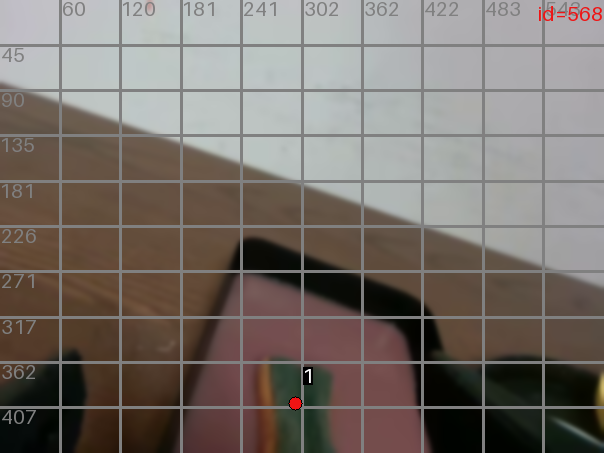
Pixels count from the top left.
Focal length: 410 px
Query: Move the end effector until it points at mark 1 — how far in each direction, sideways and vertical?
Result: 2.8 centimetres to the right; 14.7 centimetres down
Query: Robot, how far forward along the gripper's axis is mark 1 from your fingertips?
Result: roughly 11.7 centimetres
